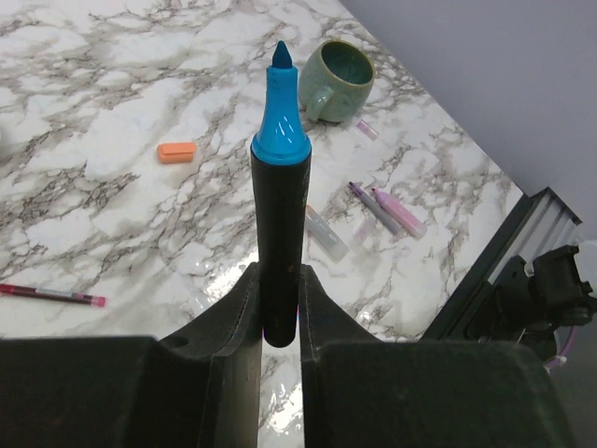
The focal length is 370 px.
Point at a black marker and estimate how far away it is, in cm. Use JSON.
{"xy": [280, 224], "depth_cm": 10.5}
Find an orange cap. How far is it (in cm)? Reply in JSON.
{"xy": [176, 152], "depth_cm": 43.9}
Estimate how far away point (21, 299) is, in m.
0.334
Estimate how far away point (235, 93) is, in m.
0.534
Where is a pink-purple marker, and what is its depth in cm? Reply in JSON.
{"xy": [398, 212], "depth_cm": 54.0}
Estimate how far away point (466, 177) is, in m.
0.648
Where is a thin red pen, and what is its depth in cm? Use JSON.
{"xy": [51, 295], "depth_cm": 33.8}
